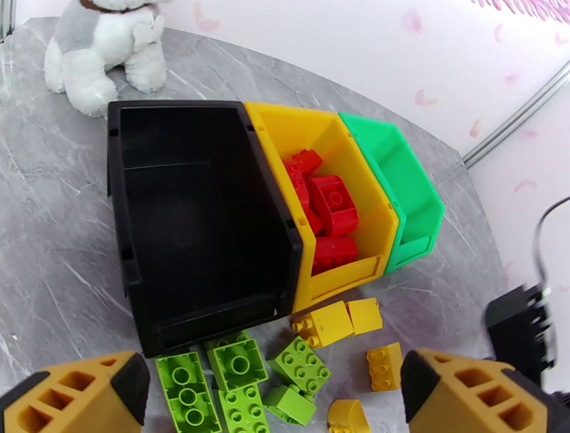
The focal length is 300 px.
Query: Is the spot at pixel [275, 286] set back farther from the camera than the spot at pixel [462, 53]?
Result: No.
Query: Could you tell me how far apart the spot at pixel [183, 369] and the spot at pixel [31, 274] really are, in mm? Leave out the unit.
Result: 144
Query: Is the distance from the camera to the spot at pixel [387, 179] greater than the distance to the spot at pixel [31, 274]?
Result: Yes.
Query: Which is closer to the camera if you compare the spot at pixel [212, 402] and the spot at pixel [55, 123]?
Result: spot at pixel [212, 402]
